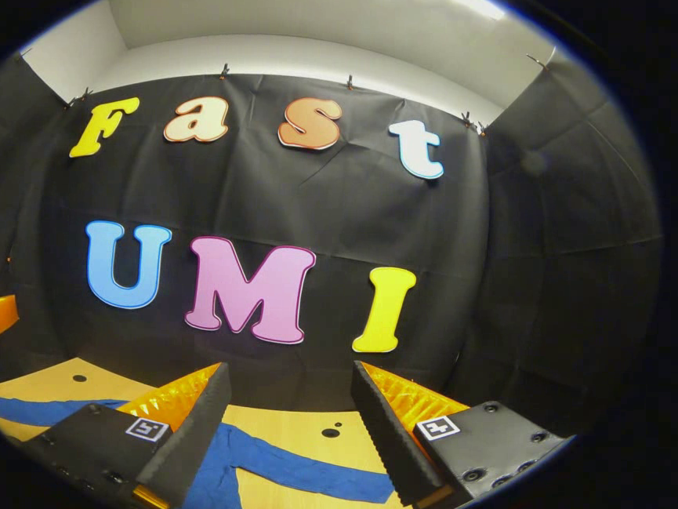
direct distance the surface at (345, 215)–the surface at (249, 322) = 18.3 inches.
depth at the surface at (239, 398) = 25.9 inches.
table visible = True.
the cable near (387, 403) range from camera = Cable not visible.
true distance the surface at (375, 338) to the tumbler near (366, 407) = Tumbler not found.
